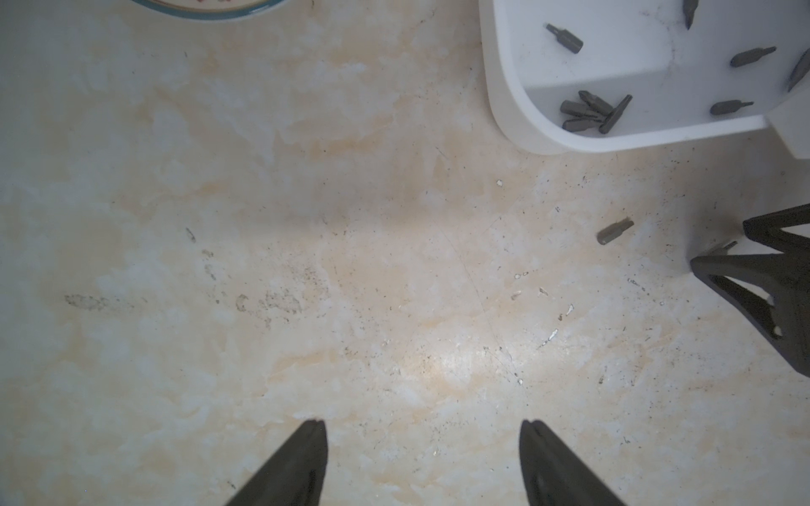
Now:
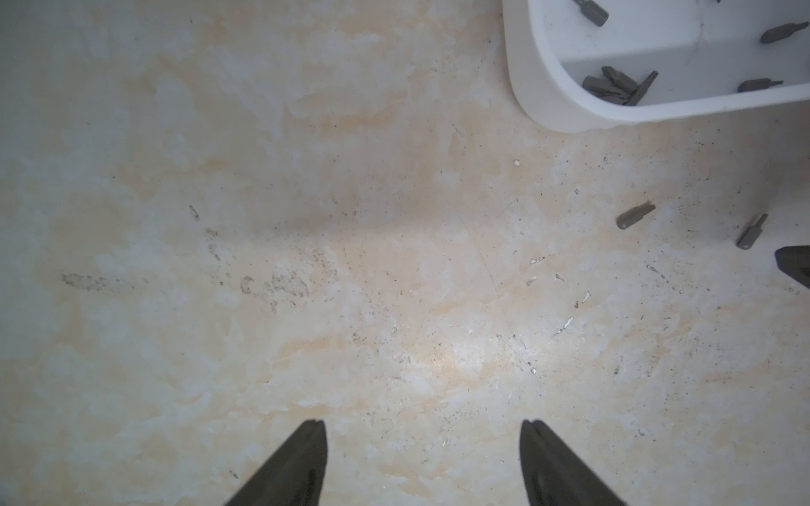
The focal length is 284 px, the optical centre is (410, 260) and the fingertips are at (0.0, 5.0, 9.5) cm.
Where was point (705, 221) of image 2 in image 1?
[682, 235]
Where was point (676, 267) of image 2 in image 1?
[655, 280]
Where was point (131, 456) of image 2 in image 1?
[132, 468]
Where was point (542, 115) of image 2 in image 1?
[520, 139]
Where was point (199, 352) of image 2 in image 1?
[196, 367]
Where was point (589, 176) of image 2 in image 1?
[570, 194]
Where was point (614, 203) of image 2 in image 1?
[594, 220]
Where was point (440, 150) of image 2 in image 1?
[425, 172]
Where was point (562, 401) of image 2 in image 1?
[548, 410]
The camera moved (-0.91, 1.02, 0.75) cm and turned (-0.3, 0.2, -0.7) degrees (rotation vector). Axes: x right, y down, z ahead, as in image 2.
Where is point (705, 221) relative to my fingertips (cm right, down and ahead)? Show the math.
Same point in image 1: (682, 235)
Lens distortion: small
Without the rotation = (682, 235) rotated by (0.3, -0.2, 0.7) degrees = (681, 237)
Disparity in x = 681 - 705 = -24 px
Pixels from centre = 681 - 410 = 271 px
Depth = (focal length * move right - pixels from centre * move ahead) / disparity = (284 * (-0.91) - 271 * 0.75) / (-24) = (-258.44 - 203.25) / (-24) = -461.69 / (-24) = 19.2 cm
Right of the camera = (x - centre x) * depth / focal length = (705 - 410) * 19.2 / 284 = 19.9 cm
Down from the camera = (y - centre y) * depth / focal length = (221 - 260) * 19.2 / 284 = -2.6 cm
From the fingertips = (right, down, depth) - fingertips = (19.9, -2.6, 19.2) - (0.0, 5.0, 9.5) = (19.9, -7.6, 9.7) cm
Would closing now pinch that exact spot? no
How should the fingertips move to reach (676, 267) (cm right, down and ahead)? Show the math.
Same point in image 1: (655, 280)
Lens distortion: small
Without the rotation = (655, 280) rotated by (0.3, -0.2, 0.7) degrees = (653, 281)
Disparity in x = 653 - 676 = -23 px
Pixels from centre = 653 - 410 = 243 px
Depth = (focal length * move right - pixels from centre * move ahead) / disparity = (284 * (-0.91) - 243 * 0.75) / (-23) = (-258.44 - 182.25) / (-23) = -440.69 / (-23) = 19.2 cm
Right of the camera = (x - centre x) * depth / focal length = (676 - 410) * 19.2 / 284 = 18.0 cm
Down from the camera = (y - centre y) * depth / focal length = (267 - 260) * 19.2 / 284 = 0.5 cm
From the fingertips = (right, down, depth) - fingertips = (18.0, 0.5, 19.2) - (0.0, 5.0, 9.5) = (18.0, -4.5, 9.7) cm
Would closing now pinch that exact spot? no
